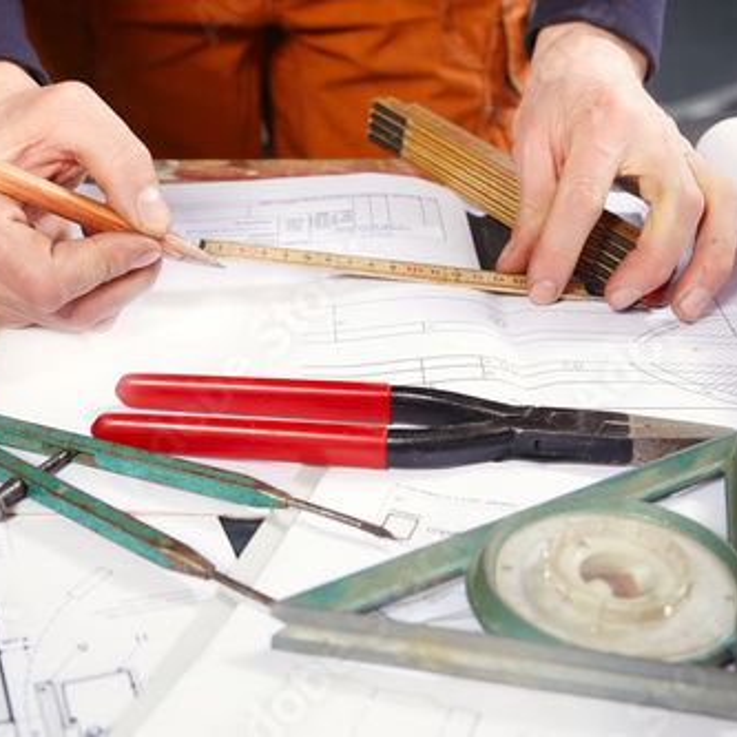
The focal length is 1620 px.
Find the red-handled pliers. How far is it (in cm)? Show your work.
Location: (372, 423)
Opposite edges: (102, 414), (722, 432)
Size in the image = √((722 − 102)² + (432 − 414)²) = 620 px
True size ≈ 23.8 cm
Distance from the camera = focal length × true size ÷ size in the image = 1620 × 23.8 ÷ 620 = 62.2 cm
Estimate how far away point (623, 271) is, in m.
0.711
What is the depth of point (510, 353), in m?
0.692
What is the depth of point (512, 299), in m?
0.732
